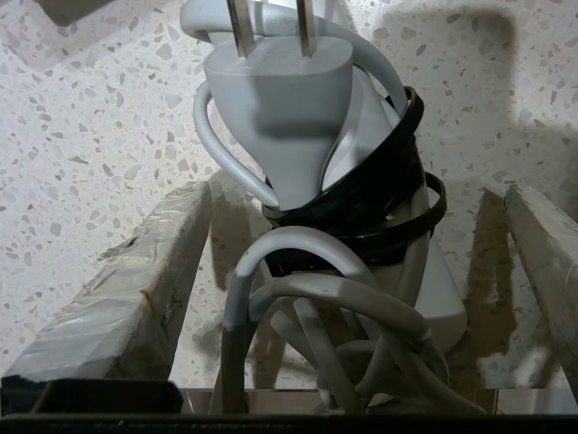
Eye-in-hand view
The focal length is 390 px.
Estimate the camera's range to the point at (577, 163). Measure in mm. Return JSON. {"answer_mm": 130}
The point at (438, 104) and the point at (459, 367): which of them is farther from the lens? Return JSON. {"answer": "point at (459, 367)"}
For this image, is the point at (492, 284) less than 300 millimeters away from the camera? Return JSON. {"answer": true}
